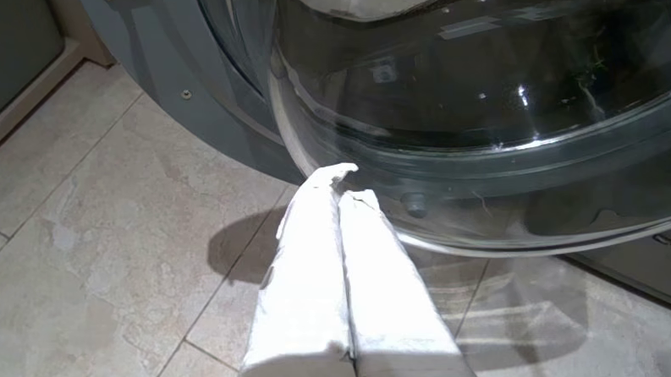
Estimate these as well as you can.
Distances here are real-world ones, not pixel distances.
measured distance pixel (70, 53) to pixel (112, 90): 10 cm
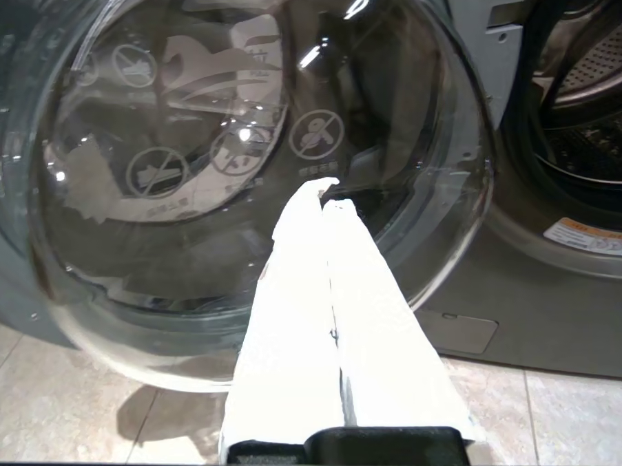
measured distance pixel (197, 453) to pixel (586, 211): 70 cm
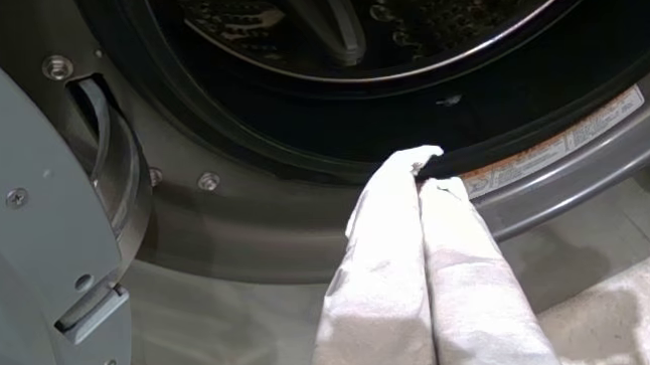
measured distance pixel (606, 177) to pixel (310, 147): 26 cm
